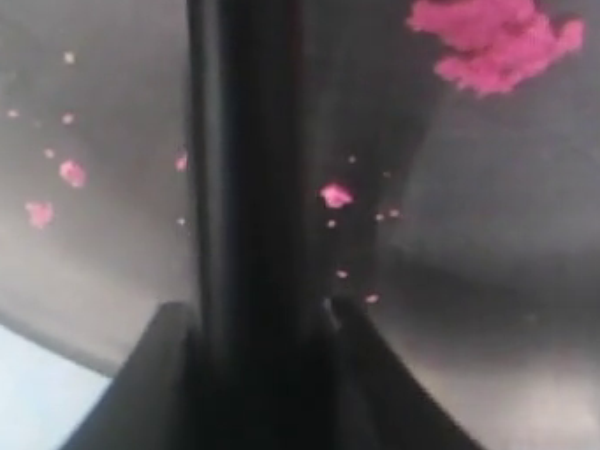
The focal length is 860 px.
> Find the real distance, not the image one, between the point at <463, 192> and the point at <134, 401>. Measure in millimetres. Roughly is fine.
Roughly 57 millimetres in a straight line.
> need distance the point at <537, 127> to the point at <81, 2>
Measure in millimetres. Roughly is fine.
Roughly 65 millimetres in a straight line.
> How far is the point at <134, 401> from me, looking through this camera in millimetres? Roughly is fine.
Maybe 93 millimetres.
